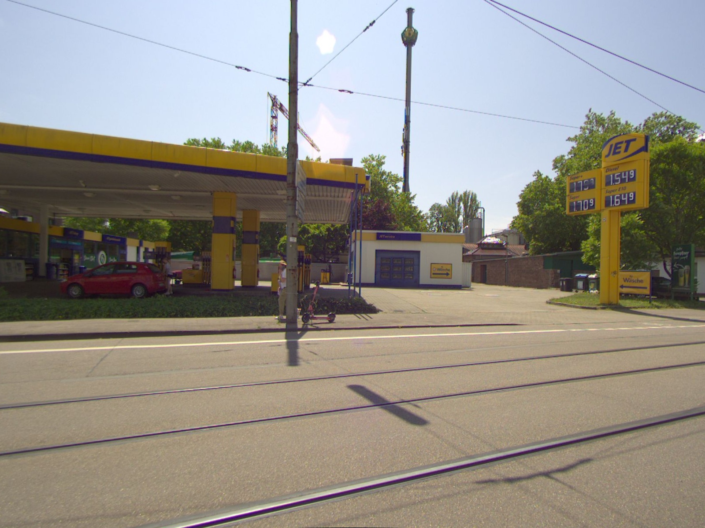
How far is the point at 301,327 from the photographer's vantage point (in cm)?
1138

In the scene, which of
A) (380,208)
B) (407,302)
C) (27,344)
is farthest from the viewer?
(380,208)

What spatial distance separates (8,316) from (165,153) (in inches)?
269

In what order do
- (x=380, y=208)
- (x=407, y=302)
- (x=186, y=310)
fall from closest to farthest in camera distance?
(x=186, y=310) → (x=407, y=302) → (x=380, y=208)

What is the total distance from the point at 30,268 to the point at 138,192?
9999 mm

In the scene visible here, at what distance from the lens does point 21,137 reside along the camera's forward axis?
13.7 m

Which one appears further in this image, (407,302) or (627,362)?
(407,302)

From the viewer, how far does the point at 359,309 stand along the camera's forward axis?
1535 cm

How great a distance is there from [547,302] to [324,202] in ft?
41.7

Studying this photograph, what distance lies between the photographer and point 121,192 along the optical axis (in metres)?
22.9

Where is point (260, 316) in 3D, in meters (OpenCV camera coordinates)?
(-2.71, 1.49, 12.73)

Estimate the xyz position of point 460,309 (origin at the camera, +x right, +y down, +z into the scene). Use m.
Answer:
(4.19, 1.73, 16.83)

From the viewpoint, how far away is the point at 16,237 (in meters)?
32.8

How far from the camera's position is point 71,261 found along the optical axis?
31.4 m

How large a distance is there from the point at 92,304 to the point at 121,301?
76 cm

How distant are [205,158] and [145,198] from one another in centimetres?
1111

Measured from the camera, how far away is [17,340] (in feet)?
28.6

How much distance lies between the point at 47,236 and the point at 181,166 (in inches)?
757

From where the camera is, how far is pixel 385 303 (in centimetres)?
1824

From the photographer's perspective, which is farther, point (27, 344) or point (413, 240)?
point (413, 240)

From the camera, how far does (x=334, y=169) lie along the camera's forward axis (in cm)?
1767

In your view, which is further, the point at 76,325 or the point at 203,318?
the point at 203,318

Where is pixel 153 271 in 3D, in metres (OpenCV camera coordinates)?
(-8.33, 0.32, 18.19)
